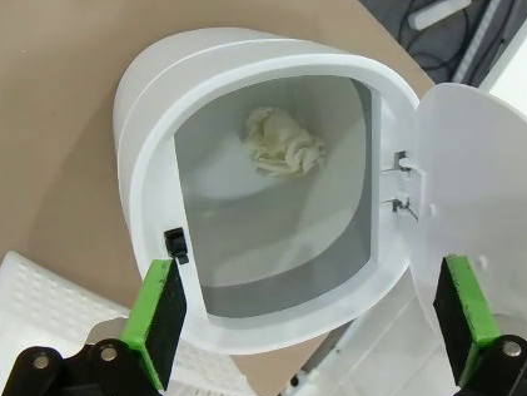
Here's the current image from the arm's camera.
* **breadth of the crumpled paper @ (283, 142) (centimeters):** 5.2
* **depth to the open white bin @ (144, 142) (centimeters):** 14.7
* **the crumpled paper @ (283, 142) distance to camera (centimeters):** 28.6
